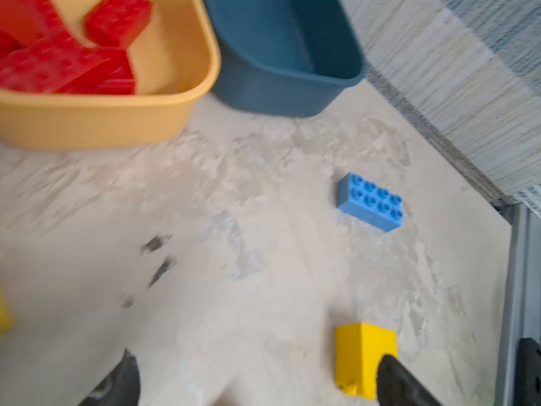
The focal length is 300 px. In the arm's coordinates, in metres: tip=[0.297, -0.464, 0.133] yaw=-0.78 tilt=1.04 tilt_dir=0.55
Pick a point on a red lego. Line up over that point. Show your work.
Red lego: at (118, 19)
Going straight down, the gripper lands at: (185, 377)
Offset right in the picture: about -0.089 m
Offset up in the picture: about 0.244 m
Picture right, in the arm's axes = (cos(yaw), sin(yaw)) = (cos(-0.78), sin(-0.78)) = (0.711, -0.703)
Picture up, in the arm's axes = (-sin(yaw), cos(yaw)) = (0.703, 0.711)
Move = offset right * picture right + offset up * picture up = -0.089 * (0.711, -0.703) + 0.244 * (0.703, 0.711) = (0.108, 0.236) m
New position = tip + move = (0.297, -0.464) + (0.108, 0.236) = (0.405, -0.228) m
Distance to move = sqrt(0.108^2 + 0.236^2) = 0.260 m
Lined up to begin with (within 0.02 m)? 0.260 >= 0.02, so no
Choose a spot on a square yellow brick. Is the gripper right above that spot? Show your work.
Square yellow brick: at (362, 342)
Going straight down, the gripper lands at: (185, 377)
Offset right in the picture: about 0.115 m
Offset up in the picture: about 0.018 m
Picture right, in the arm's axes = (cos(yaw), sin(yaw)) = (cos(-0.78), sin(-0.78)) = (0.711, -0.703)
Picture up, in the arm's axes = (-sin(yaw), cos(yaw)) = (0.703, 0.711)
Move = offset right * picture right + offset up * picture up = 0.115 * (0.711, -0.703) + 0.018 * (0.703, 0.711) = (0.094, -0.068) m
New position = tip + move = (0.297, -0.464) + (0.094, -0.068) = (0.391, -0.532) m
Distance to move = sqrt(0.094^2 + (-0.068)^2) = 0.116 m
Lined up (within 0.02 m)? 0.116 >= 0.02, so no
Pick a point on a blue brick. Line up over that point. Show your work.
Blue brick: at (365, 200)
Going straight down, the gripper lands at: (185, 377)
Offset right in the picture: about 0.152 m
Offset up in the picture: about 0.136 m
Picture right, in the arm's axes = (cos(yaw), sin(yaw)) = (cos(-0.78), sin(-0.78)) = (0.711, -0.703)
Picture up, in the arm's axes = (-sin(yaw), cos(yaw)) = (0.703, 0.711)
Move = offset right * picture right + offset up * picture up = 0.152 * (0.711, -0.703) + 0.136 * (0.703, 0.711) = (0.204, -0.010) m
New position = tip + move = (0.297, -0.464) + (0.204, -0.010) = (0.501, -0.474) m
Distance to move = sqrt(0.204^2 + (-0.010)^2) = 0.204 m
Lined up to begin with (within 0.02 m)? 0.204 >= 0.02, so no
